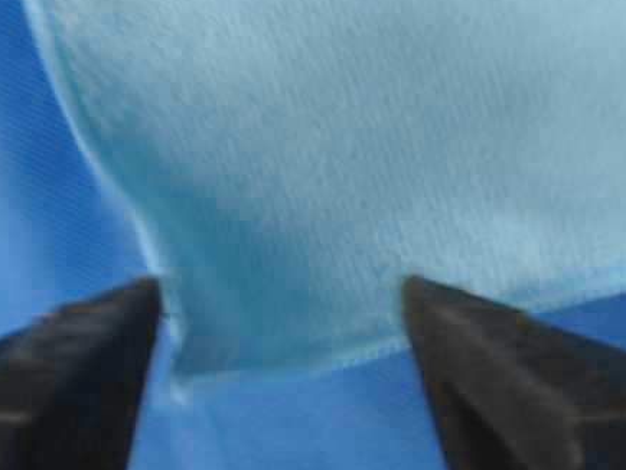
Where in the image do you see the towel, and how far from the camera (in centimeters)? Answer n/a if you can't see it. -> column 407, row 84, 20.0 cm
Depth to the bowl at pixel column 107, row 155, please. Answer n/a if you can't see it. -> n/a
